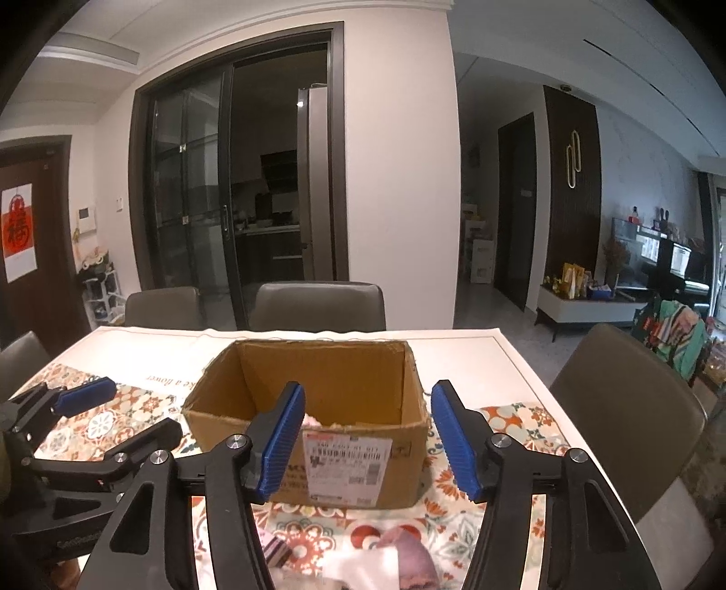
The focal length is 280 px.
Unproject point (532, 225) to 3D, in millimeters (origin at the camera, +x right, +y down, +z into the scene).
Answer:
(1663, -878, 2358)

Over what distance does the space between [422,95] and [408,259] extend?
915mm

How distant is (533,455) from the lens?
0.225 feet

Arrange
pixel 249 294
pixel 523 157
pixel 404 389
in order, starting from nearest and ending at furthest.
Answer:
pixel 404 389
pixel 523 157
pixel 249 294

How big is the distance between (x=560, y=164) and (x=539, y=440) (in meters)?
2.528

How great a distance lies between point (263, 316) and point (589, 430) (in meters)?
0.826

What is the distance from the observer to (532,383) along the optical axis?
467 mm

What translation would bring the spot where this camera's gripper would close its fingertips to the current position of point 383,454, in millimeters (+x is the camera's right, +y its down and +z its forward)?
(13, 86, 90)

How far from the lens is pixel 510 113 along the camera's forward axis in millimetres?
2254

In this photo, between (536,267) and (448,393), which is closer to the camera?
(448,393)

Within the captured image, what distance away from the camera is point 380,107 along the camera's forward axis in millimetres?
1149

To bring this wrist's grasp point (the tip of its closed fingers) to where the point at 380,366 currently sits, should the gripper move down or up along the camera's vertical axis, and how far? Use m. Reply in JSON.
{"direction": "down", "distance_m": 0.032}

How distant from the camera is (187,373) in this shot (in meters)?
0.524

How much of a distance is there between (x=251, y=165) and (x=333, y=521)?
3898 mm

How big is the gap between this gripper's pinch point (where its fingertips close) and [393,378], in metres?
0.237

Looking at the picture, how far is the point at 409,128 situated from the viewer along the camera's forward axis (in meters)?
1.188

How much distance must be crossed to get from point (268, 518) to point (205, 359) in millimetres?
447

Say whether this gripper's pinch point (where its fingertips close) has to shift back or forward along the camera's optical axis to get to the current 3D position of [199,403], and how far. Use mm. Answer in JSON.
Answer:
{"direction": "forward", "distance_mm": 118}

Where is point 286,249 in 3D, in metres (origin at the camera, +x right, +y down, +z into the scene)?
(-1.024, -0.795, 3.378)

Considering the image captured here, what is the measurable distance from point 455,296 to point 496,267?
2198 millimetres

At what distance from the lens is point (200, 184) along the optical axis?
142.7 centimetres

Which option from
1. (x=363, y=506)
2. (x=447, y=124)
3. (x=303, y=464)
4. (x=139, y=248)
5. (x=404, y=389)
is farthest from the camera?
(x=139, y=248)

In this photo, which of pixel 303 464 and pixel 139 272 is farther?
pixel 139 272

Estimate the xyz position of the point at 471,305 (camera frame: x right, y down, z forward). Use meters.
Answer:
(1.120, -0.081, 2.860)

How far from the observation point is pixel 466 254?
11.453 ft

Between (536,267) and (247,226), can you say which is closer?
(536,267)

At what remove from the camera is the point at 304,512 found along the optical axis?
0.265m
